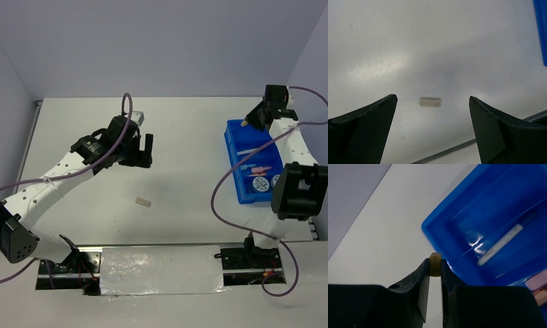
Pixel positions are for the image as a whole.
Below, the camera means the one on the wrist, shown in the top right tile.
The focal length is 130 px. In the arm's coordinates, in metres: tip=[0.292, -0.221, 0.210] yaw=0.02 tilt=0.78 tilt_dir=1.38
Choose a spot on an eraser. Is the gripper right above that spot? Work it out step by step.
Eraser: pixel (430, 102)
Where the gripper would land: (419, 80)
Gap right in the image ≈ 0.027 m
Gap up in the image ≈ -0.056 m
Image right, in the arm's axes = (cos(yaw), sin(yaw)) = (cos(0.02), sin(0.02)) = (1.000, 0.020)
Image up, in the arm's axes = (-sin(yaw), cos(yaw)) = (-0.020, 1.000)
Move = gap right × image right + gap up × image up = 0.027 × (1.000, 0.020) + (-0.056) × (-0.020, 1.000) = (0.028, -0.055) m
New position = tip + move = (0.292, -0.221) + (0.028, -0.055) = (0.320, -0.276) m
Length of the move = √(0.028² + (-0.055)²) = 0.062 m
Lined up (within 0.02 m)? 0.062 ≥ 0.02, so no
